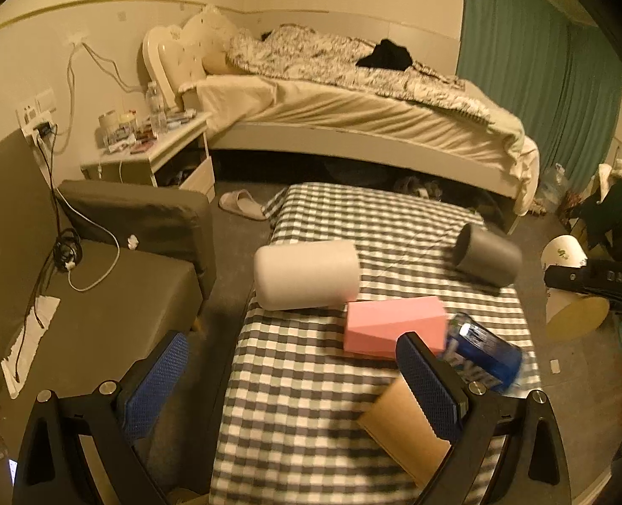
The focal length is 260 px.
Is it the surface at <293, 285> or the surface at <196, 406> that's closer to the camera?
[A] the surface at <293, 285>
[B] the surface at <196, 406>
A
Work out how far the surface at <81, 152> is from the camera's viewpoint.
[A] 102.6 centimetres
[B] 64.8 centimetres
B
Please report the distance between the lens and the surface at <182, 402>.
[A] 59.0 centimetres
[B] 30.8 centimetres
A
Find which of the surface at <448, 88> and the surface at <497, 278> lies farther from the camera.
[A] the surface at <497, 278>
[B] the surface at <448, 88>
B
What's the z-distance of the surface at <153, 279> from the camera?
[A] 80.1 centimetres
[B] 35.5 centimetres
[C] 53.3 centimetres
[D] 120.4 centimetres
C
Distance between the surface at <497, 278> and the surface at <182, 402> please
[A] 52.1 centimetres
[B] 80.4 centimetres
B
